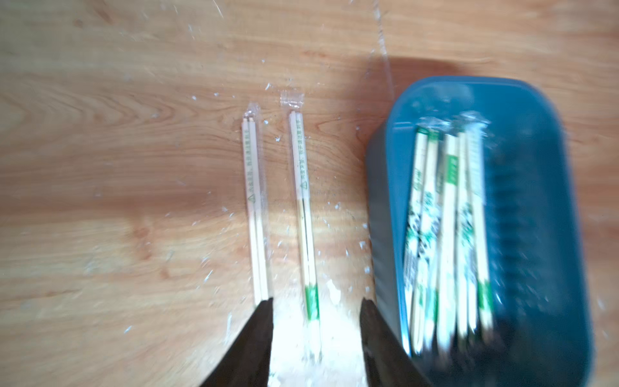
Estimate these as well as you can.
At what distance from the camera does the surface at (x=439, y=250) appear? Measure in cm.

21.7

What's the range from the camera to the surface at (x=393, y=80)? Measure in cm.

23.6

Are the camera and the surface at (x=236, y=105) separated by more than 50 cm? Return a boolean.

false

Seen from the camera, which is farther off, the surface at (x=133, y=84) or the surface at (x=300, y=26)?

surface at (x=300, y=26)

how far the surface at (x=401, y=179) from the surface at (x=439, y=250)
Measure in cm.

7.6

Which is farther away in this picture, the surface at (x=534, y=16) or the surface at (x=401, y=179)?

surface at (x=534, y=16)

